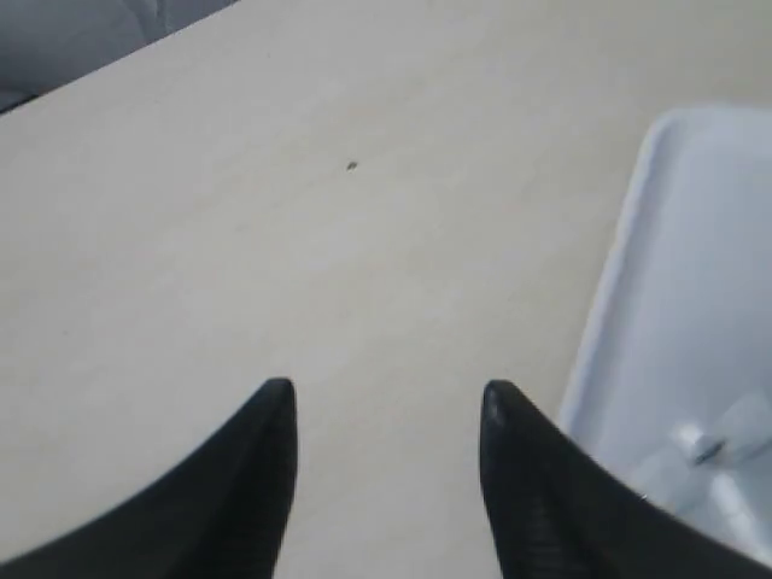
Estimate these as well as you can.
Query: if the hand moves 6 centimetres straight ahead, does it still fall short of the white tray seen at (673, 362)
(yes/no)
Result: Yes.
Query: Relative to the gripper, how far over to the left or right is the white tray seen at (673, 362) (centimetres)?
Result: 13 centimetres right to line up with the white tray seen at (673, 362).
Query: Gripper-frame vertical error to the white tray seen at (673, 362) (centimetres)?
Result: In the tool frame, the vertical correction needed to align with the white tray seen at (673, 362) is 6 centimetres down.
